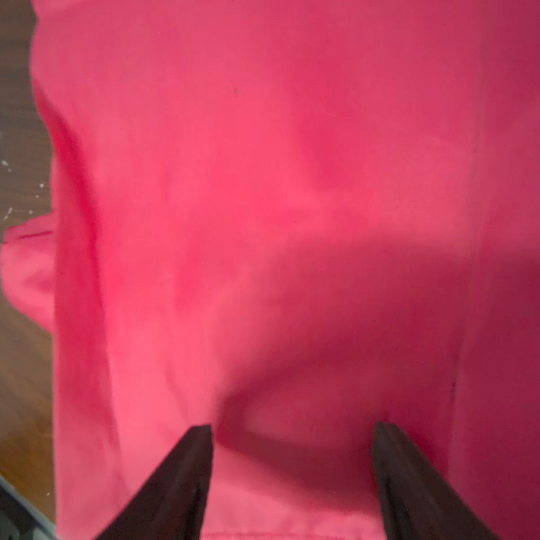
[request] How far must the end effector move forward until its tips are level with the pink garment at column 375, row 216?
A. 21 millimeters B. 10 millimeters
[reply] A. 21 millimeters
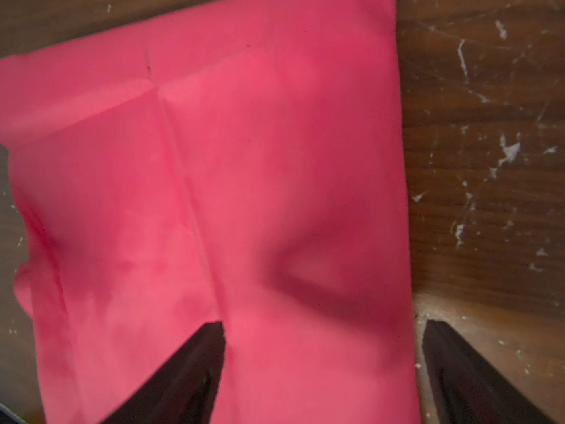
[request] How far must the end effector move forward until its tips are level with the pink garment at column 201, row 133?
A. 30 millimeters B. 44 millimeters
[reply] B. 44 millimeters
